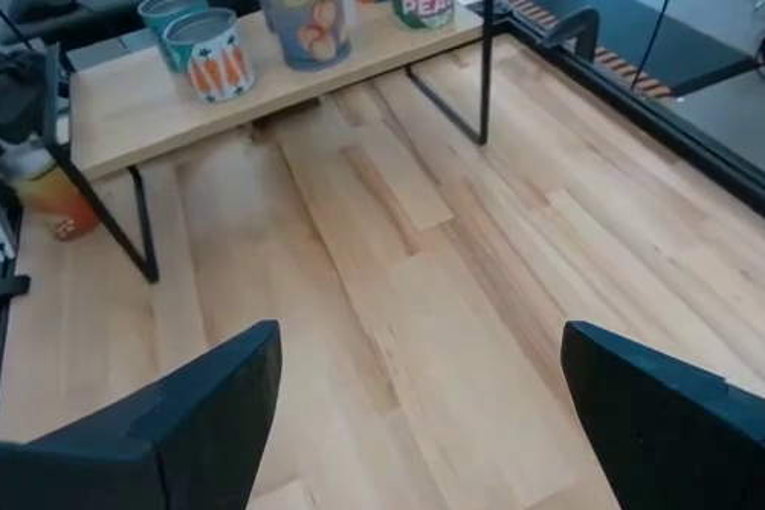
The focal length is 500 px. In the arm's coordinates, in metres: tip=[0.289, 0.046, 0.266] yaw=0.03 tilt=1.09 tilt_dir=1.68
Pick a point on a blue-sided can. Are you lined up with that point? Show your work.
Blue-sided can: pixel (200, 35)
Where the gripper would land if lowered vertically: below the picture
Gap right in the picture ≈ -0.185 m
Gap up in the picture ≈ 0.373 m
Picture right, in the arm's axes = (cos(yaw), sin(yaw)) = (cos(0.03), sin(0.03)) = (1.000, 0.030)
Picture up, in the arm's axes = (-sin(yaw), cos(yaw)) = (-0.030, 1.000)
Move = gap right * picture right + gap up * picture up = -0.185 * (1.000, 0.030) + 0.373 * (-0.030, 1.000) = (-0.196, 0.367) m
Target = tip + move = (0.289, 0.046) + (-0.196, 0.367) = (0.093, 0.413) m
Length of the move = sqrt((-0.196)^2 + 0.367^2) = 0.416 m
Lined up (within 0.02 m)? 0.416 >= 0.02, so no
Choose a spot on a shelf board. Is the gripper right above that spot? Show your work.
Shelf board: pixel (139, 115)
Where the gripper would land if lowered vertically: below the picture
Gap right in the picture ≈ -0.257 m
Gap up in the picture ≈ 0.339 m
Picture right, in the arm's axes = (cos(yaw), sin(yaw)) = (cos(0.03), sin(0.03)) = (1.000, 0.030)
Picture up, in the arm's axes = (-sin(yaw), cos(yaw)) = (-0.030, 1.000)
Move = gap right * picture right + gap up * picture up = -0.257 * (1.000, 0.030) + 0.339 * (-0.030, 1.000) = (-0.267, 0.331) m
Target = tip + move = (0.289, 0.046) + (-0.267, 0.331) = (0.022, 0.377) m
Length of the move = sqrt((-0.267)^2 + 0.331^2) = 0.425 m
Lined up (within 0.02 m)? 0.425 >= 0.02, so no
